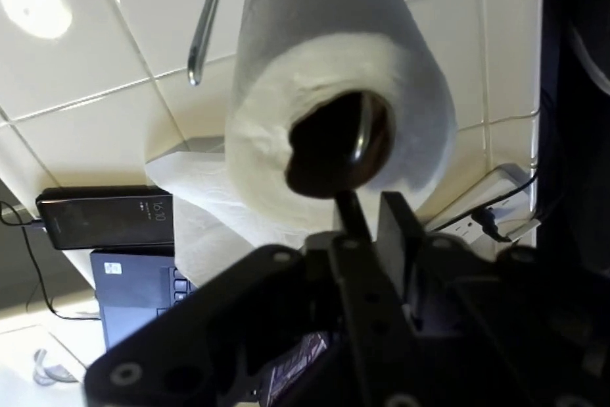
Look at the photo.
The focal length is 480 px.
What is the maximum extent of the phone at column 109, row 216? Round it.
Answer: 6in.
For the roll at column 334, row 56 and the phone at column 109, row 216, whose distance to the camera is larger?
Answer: The phone.
